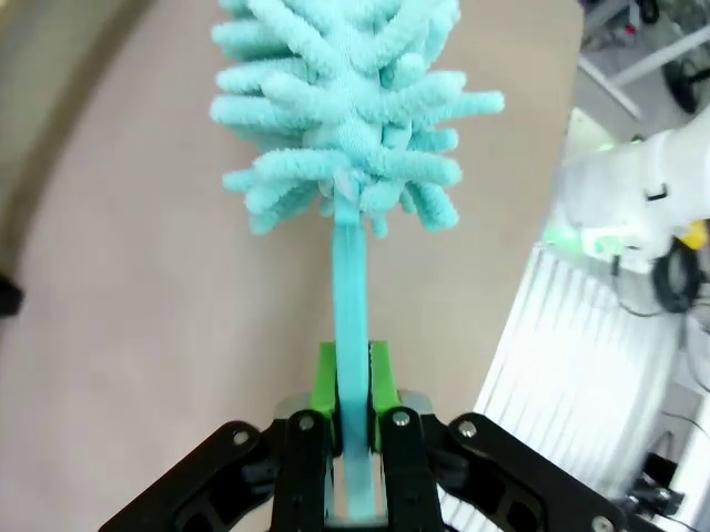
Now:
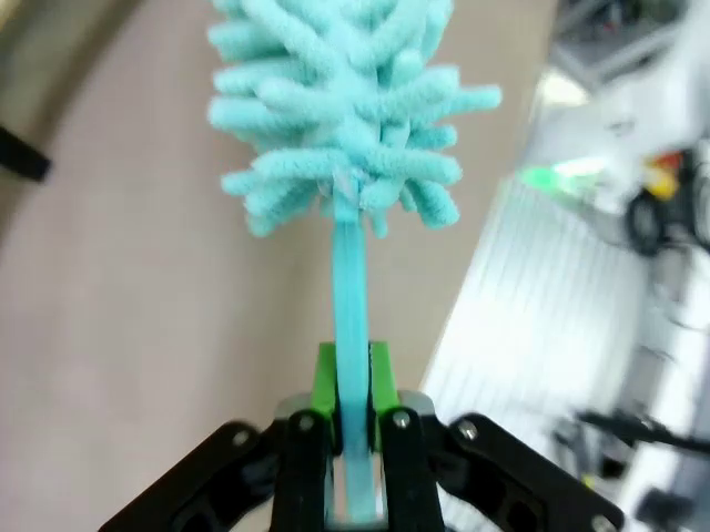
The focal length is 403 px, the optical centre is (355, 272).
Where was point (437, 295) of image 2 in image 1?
hidden
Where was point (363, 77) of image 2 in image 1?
moved
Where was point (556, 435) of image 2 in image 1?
hidden
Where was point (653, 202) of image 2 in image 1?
[686, 251]
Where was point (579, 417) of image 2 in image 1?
hidden
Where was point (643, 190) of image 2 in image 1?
[675, 239]
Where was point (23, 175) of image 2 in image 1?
out of view
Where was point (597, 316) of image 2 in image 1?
[622, 387]
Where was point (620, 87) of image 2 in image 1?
[659, 147]
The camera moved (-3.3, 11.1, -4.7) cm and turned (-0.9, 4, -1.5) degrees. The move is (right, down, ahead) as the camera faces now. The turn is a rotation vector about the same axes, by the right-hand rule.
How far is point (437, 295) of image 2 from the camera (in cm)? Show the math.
Match in image 1: hidden, so can't triangulate
Estimated depth ≈ 36.9 cm
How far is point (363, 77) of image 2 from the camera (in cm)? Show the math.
Match in image 1: it moved, so can't triangulate
Estimated depth ≈ 9.5 cm
